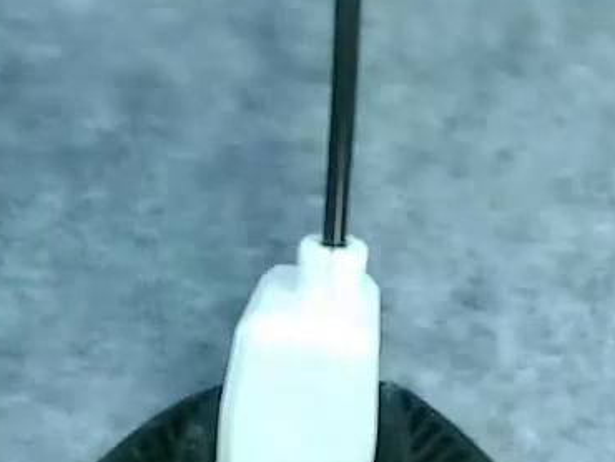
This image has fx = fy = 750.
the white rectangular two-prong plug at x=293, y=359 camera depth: 104mm.
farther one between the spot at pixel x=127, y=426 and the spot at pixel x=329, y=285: The spot at pixel x=127, y=426.
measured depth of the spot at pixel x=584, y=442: 134mm.
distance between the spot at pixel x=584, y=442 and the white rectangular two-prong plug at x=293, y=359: 63mm.
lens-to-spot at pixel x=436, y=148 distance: 120mm.
